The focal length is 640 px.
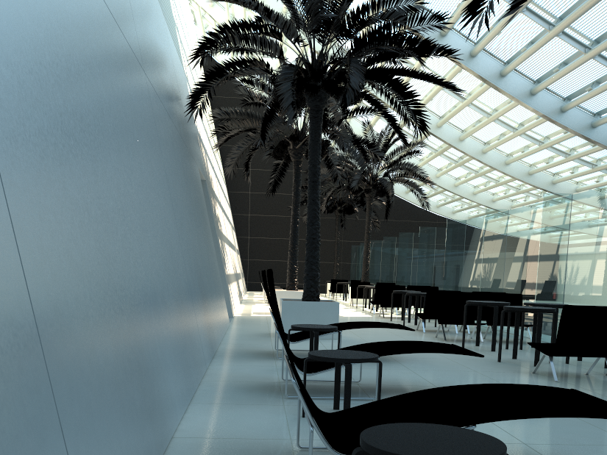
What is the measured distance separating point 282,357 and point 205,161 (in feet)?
37.5

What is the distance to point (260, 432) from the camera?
4361 millimetres

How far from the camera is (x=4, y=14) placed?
2689mm

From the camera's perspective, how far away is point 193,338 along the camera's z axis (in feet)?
21.4

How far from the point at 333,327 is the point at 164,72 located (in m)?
4.81

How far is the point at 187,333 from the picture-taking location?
19.9ft

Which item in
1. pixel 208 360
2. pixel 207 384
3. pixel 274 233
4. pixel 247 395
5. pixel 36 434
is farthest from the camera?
pixel 274 233

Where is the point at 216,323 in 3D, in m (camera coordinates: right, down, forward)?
(-1.35, 1.47, 9.89)

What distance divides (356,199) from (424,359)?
24.0 metres

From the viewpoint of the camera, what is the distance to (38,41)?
10.2 feet

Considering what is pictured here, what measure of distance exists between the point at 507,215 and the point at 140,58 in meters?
9.53

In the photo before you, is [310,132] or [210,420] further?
[310,132]

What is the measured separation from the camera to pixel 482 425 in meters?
4.81

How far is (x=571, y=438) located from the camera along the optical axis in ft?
14.8

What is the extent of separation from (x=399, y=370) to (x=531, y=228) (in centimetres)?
652

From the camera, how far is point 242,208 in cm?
3627

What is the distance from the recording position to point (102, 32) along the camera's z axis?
16.4 ft

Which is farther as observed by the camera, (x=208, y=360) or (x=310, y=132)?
(x=310, y=132)

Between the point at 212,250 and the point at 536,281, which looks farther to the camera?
the point at 212,250

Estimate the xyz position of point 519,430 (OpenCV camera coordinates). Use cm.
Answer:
(165, 153, 471)

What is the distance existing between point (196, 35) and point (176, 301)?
32493mm

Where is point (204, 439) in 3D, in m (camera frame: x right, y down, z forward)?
(-0.66, 1.41, 4.13)

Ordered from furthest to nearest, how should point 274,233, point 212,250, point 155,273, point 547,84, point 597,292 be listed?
point 274,233 → point 547,84 → point 212,250 → point 597,292 → point 155,273
